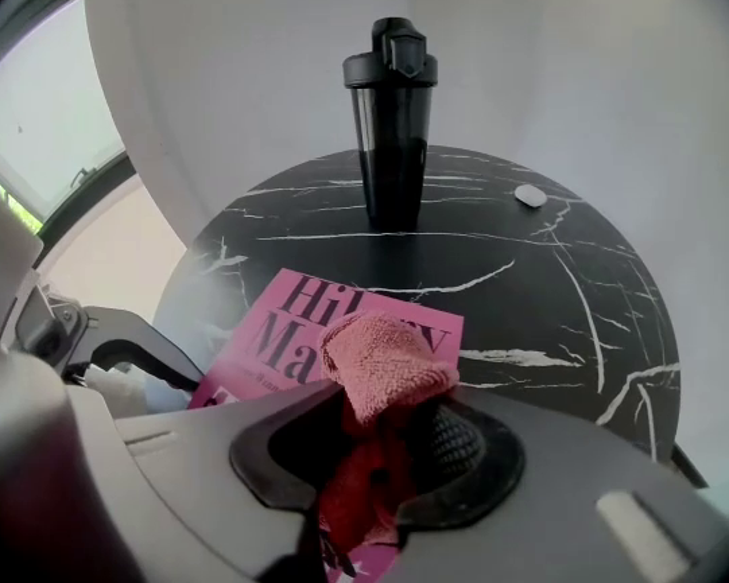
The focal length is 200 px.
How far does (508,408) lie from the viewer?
0.060m

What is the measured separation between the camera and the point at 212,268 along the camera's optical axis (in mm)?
241

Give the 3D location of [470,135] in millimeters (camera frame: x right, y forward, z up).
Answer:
(383, 564, 568)

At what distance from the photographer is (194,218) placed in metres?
0.503

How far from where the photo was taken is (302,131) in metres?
0.505

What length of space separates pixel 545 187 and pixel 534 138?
332 mm

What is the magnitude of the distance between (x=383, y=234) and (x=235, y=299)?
187 millimetres

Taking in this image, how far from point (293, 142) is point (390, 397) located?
2.304 ft

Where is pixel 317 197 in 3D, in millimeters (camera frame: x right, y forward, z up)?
(-82, 322, 160)

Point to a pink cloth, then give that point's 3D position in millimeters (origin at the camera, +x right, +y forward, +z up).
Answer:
[380, 361], at (6, 80, -29)

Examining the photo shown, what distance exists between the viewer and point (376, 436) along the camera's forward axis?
8.3cm

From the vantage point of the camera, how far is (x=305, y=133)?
1.683ft

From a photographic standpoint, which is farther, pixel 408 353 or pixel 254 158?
pixel 254 158

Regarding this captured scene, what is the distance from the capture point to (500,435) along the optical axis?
0.049m

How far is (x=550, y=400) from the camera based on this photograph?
0.112 meters

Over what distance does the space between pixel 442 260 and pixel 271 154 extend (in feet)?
1.993

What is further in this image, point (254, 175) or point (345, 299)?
point (254, 175)

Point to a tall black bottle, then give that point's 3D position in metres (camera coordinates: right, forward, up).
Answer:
(395,123), at (0.026, 0.149, 0.152)

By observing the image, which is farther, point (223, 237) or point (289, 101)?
point (289, 101)
